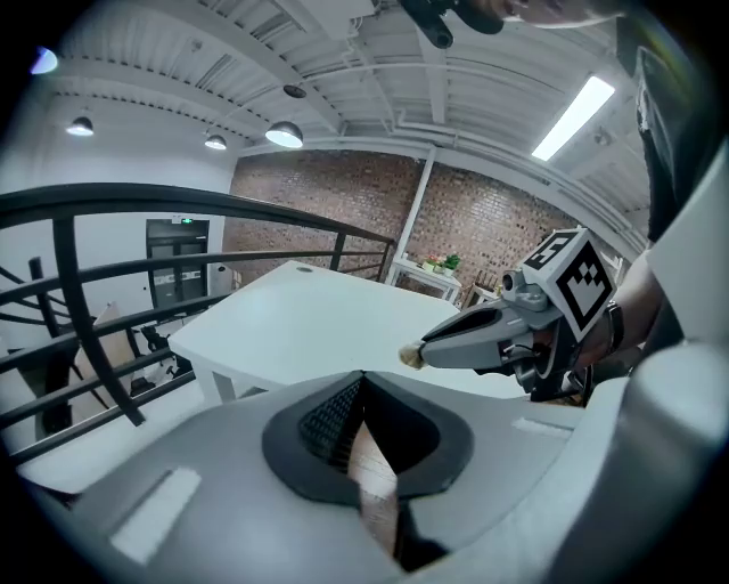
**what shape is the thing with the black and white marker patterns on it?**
a cube

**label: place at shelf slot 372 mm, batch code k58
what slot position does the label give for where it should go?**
the label says shelf slot 372 mm.

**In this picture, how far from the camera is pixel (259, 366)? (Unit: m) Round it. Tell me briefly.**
Somewhere near 0.2 m.

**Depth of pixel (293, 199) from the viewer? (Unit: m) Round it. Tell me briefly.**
Somewhere near 3.4 m.

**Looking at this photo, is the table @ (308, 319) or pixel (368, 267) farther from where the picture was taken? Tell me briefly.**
The farther one is pixel (368, 267).

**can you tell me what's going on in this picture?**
it's a wide fisheye view from a gripper in a room with a white table, a dark railing and a brick wall, with someone on the right holding another gripper.

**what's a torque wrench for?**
it's for tightening bolts or nuts to a specific amount of torque.

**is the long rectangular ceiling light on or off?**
it's switched on and glowing brightly.

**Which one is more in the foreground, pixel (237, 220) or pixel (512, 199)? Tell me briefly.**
That's pixel (512, 199).

